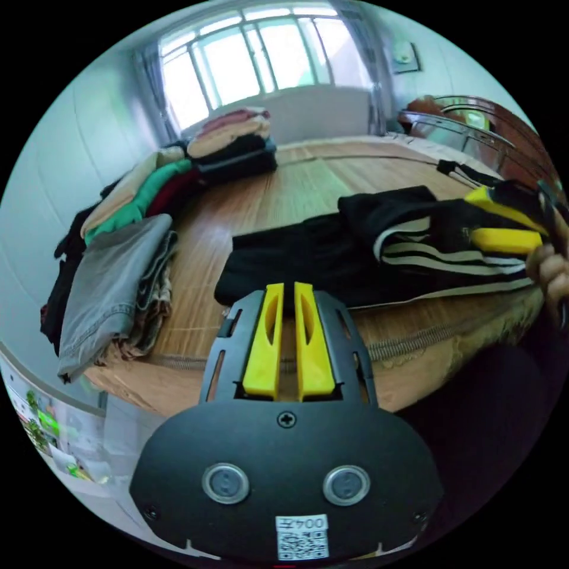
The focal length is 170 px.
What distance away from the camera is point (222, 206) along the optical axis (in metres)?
0.424

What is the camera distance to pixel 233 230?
0.314 m

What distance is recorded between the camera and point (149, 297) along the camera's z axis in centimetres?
18.6

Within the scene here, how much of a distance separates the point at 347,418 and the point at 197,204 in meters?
0.687

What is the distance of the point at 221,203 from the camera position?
0.441 metres

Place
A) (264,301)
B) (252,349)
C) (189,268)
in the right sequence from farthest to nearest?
(189,268)
(264,301)
(252,349)

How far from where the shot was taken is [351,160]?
51.3cm

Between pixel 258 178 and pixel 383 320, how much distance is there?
24.65 inches

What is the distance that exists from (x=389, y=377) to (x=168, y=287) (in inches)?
12.25

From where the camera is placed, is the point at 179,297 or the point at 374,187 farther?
the point at 374,187

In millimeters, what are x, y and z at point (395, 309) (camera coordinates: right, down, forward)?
(110, 20, 147)

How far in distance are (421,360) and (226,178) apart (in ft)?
2.682

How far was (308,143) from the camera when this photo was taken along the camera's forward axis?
1.052 metres

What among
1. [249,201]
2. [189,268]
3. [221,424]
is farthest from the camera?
[249,201]

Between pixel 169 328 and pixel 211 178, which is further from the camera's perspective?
pixel 211 178

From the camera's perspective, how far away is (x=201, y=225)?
1.228ft

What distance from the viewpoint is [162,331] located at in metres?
0.188

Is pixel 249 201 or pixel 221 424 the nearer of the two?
pixel 221 424

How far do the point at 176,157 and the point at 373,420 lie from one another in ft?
2.493

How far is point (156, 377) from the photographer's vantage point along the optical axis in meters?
0.152

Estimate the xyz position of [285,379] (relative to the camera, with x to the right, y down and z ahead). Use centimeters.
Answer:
(-0.1, 7.7, 13.3)

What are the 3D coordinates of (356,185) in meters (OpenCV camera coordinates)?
(0.173, -0.260, 0.345)

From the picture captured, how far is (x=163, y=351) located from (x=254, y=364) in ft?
0.587
